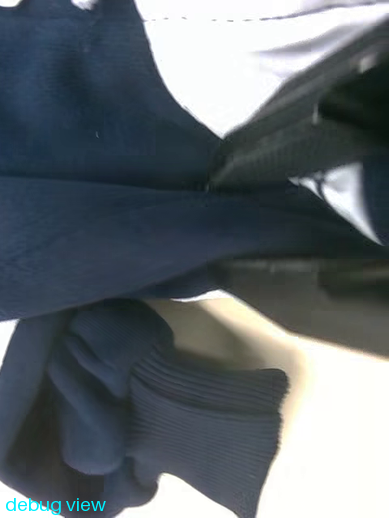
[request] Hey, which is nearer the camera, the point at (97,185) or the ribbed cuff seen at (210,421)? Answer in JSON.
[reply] {"answer": "point at (97,185)"}
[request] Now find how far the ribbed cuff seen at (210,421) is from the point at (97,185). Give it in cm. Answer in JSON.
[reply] {"answer_cm": 8.4}
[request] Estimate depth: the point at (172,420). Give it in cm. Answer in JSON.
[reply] {"answer_cm": 11.0}
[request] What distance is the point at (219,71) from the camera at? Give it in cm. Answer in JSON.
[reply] {"answer_cm": 8.2}
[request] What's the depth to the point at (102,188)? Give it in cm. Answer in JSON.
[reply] {"answer_cm": 8.4}
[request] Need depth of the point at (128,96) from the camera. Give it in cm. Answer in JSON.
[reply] {"answer_cm": 9.1}
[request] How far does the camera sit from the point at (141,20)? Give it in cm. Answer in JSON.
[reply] {"answer_cm": 8.3}
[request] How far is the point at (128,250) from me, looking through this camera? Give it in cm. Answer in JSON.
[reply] {"answer_cm": 7.7}
